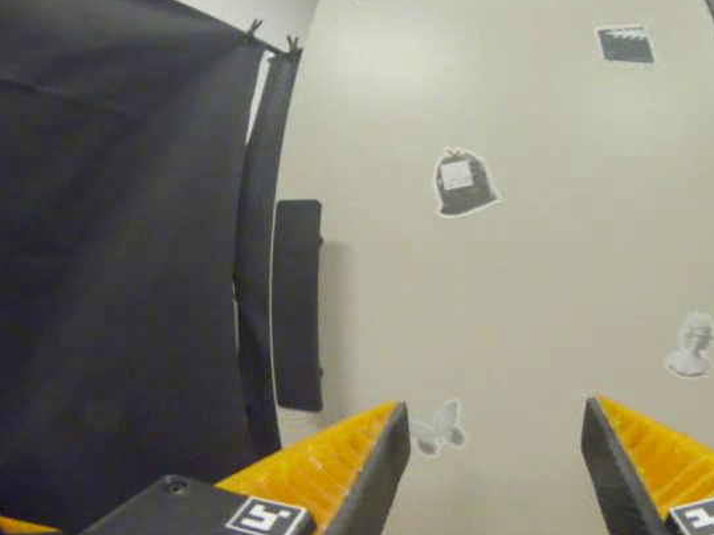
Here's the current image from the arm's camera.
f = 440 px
Length of the straight line joining the spot at (659, 507) and the cabinet door located at (525, 284)? Round it. Answer in a sentence.
The distance of the spot at (659, 507) from the cabinet door located at (525, 284) is about 19 centimetres.
Please report the distance between the lens and the cabinet door located at (525, 284). Round it. Answer in a sentence.
The estimated depth of the cabinet door located at (525, 284) from the camera is 24 centimetres.
So how far is the spot at (686, 264) from the spot at (535, 130)? Round it. Answer in a sentence.
The distance of the spot at (686, 264) from the spot at (535, 130) is about 14 centimetres.
Let me know the depth of the spot at (696, 389). Round it. Answer in a sentence.
The estimated depth of the spot at (696, 389) from the camera is 19 centimetres.
How far would I have to move to get from the spot at (696, 389) to the spot at (574, 44) in a straight line? Round it. Answer in a sentence.
distance from the spot at (696, 389) to the spot at (574, 44) is roughly 28 centimetres
